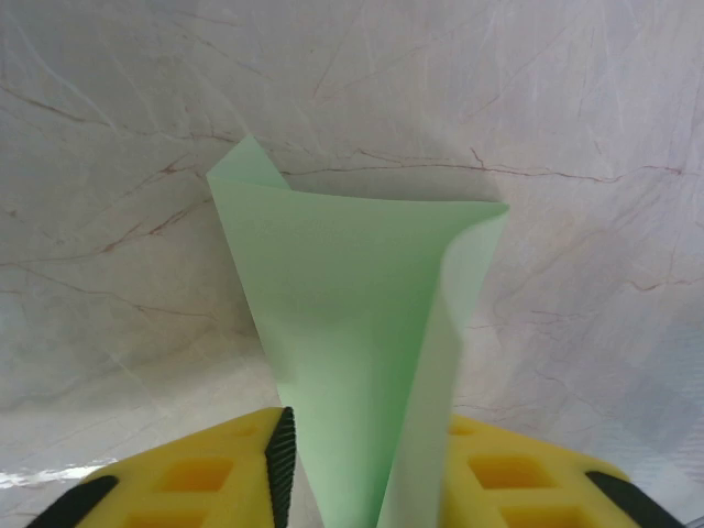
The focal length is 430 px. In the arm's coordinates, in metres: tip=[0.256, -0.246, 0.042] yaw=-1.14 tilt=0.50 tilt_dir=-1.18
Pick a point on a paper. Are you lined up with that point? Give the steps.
Paper: pixel (363, 286)
Spot straight below the gripper: (309, 372)
Error right in the picture ≈ 0.016 m
Error up in the picture ≈ 0.020 m
Picture right, in the arm's axes = (cos(yaw), sin(yaw)) = (cos(-1.14), sin(-1.14)) = (0.418, -0.909)
Picture up, in the arm's axes = (-sin(yaw), cos(yaw)) = (0.909, 0.418)
Move = error right * picture right + error up * picture up = 0.016 * (0.418, -0.909) + 0.020 * (0.909, 0.418) = (0.025, -0.006) m
Target = tip + move = (0.256, -0.246) + (0.025, -0.006) = (0.281, -0.252) m
Distance to move = sqrt(0.025^2 + (-0.006)^2) = 0.026 m
Lined up (within 0.02 m)? 0.026 >= 0.02, so no
